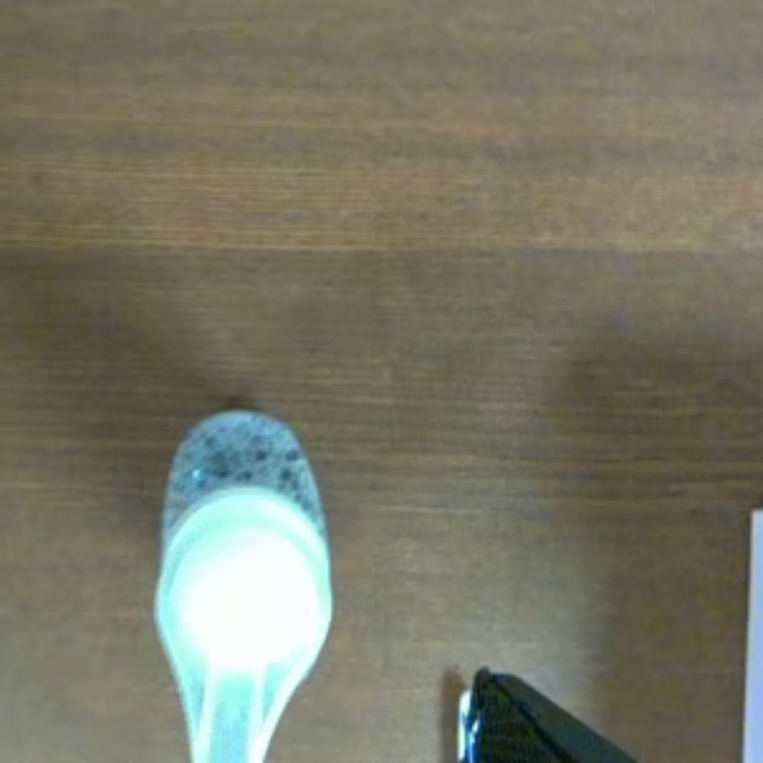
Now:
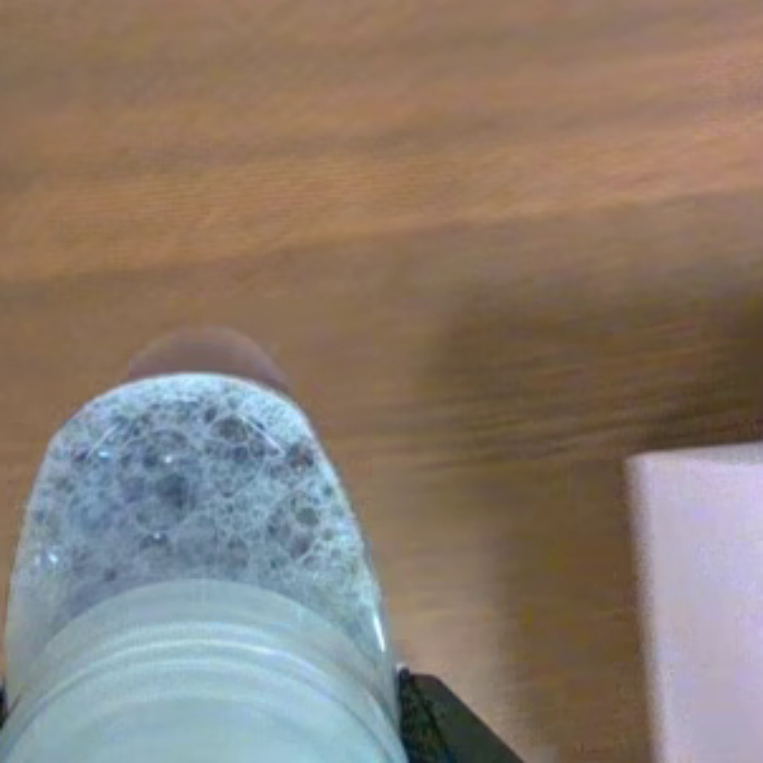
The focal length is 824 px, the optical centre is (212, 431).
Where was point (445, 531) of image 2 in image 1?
[545, 563]
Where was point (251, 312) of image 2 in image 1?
[374, 312]
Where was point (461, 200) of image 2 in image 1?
[605, 226]
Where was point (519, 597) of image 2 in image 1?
[612, 641]
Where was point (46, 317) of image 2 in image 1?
[166, 291]
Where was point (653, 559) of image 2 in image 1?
[762, 621]
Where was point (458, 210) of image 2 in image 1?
[601, 236]
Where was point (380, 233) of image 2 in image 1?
[517, 249]
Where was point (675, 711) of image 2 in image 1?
out of view
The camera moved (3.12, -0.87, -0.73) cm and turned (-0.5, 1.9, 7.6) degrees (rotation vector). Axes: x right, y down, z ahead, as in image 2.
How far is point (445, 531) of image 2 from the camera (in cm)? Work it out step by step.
Same point in image 1: (545, 563)
Lens distortion: small
Without the rotation = (545, 563) rotated by (0.5, -1.9, -7.6) degrees = (527, 511)
Disparity in x = 527 - 445 = 82 px
Pixels from centre = 527 - 212 = 315 px
Depth = (focal length · move right - pixels from centre · move ahead) / disparity = (824 · 3.12 - 315 · (-0.73)) / 82 = (2570.88 - (-229.95)) / 82 = 2800.83 / 82 = 34.2 cm
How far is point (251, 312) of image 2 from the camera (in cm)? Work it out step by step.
Same point in image 1: (374, 312)
Lens distortion: small
Without the rotation = (374, 312) rotated by (0.5, -1.9, -7.6) degrees = (329, 287)
Disparity in x = 329 - 251 = 78 px
Pixels from centre = 329 - 212 = 117 px
Depth = (focal length · move right - pixels from centre · move ahead) / disparity = (824 · 3.12 - 117 · (-0.73)) / 78 = (2570.88 - (-85.41)) / 78 = 2656.29 / 78 = 34.1 cm
